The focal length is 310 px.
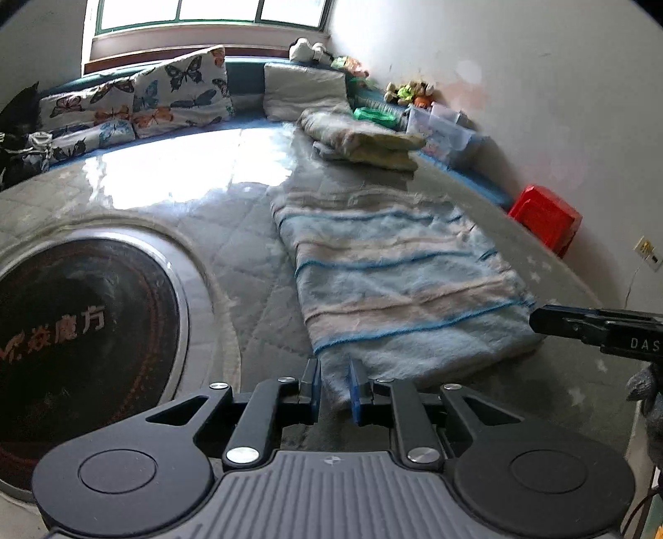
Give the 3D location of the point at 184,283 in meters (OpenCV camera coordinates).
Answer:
(-0.113, 0.009, 0.220)

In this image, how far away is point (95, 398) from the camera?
0.136 metres

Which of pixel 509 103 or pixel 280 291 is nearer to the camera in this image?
pixel 280 291

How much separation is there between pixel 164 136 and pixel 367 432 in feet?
5.385

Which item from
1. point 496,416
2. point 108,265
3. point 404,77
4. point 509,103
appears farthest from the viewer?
point 404,77

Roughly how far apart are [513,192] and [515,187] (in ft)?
0.101

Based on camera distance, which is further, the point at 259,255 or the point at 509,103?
the point at 509,103

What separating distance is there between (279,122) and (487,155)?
1.261m

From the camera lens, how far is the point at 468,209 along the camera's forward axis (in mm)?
433

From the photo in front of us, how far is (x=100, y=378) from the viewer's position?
0.481 feet

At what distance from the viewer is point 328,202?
298 mm

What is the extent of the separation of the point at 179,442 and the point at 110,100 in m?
1.860

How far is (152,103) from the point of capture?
132.1cm

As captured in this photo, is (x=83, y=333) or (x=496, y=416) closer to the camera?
(x=496, y=416)

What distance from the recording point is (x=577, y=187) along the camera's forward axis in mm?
1209

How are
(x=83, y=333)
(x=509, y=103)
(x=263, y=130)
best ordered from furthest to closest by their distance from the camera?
(x=509, y=103) → (x=263, y=130) → (x=83, y=333)

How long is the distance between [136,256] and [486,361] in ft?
0.965

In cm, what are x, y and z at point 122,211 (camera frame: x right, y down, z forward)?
(-22.1, -6.6, 27.1)

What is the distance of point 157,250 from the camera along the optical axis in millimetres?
241

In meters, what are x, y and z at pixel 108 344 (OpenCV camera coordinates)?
(-0.152, 0.048, 0.166)

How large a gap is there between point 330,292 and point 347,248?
5.4 centimetres

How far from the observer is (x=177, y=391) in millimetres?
158

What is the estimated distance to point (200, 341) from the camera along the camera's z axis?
0.185 meters
